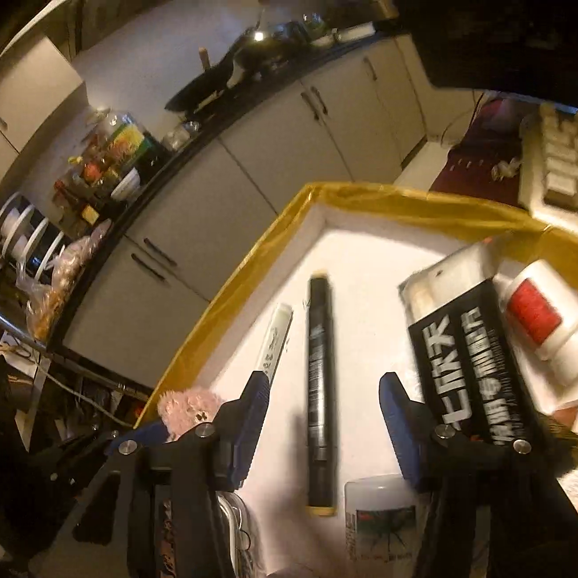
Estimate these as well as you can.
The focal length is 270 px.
<question>If the camera were level and pointing due south, would the red-labelled bottle at (x=545, y=316) be toward the west or east?</question>
<answer>west</answer>
<question>To push the black packet at (x=474, y=369) off the nearer of the photo's left and right edges, which side of it do I poke, right or left?</question>
<answer>left</answer>
<question>If the gripper always grabs whichever remaining object is closest to the camera, would it grab the small white bottle at (x=383, y=525) later than the white marker at (x=276, y=340)?</question>
<answer>no</answer>
<question>If the red-labelled bottle at (x=545, y=316) gets picked up only if it is not farther from the camera than the white marker at (x=276, y=340), does the red-labelled bottle at (x=545, y=316) get picked up?</question>
<answer>yes</answer>
<question>If you rotated the image a full 360 degrees, which side of the black marker at (x=320, y=391) would the red-labelled bottle at (x=545, y=316) be on, right or left?</question>
<answer>right</answer>
